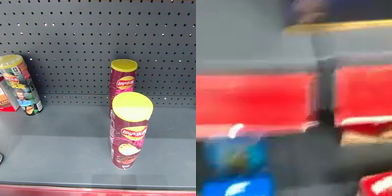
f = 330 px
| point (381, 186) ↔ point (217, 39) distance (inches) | 14.0 |
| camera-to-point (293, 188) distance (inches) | 23.7 |
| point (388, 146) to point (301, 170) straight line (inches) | 7.0 |
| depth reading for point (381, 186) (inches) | 19.3 |
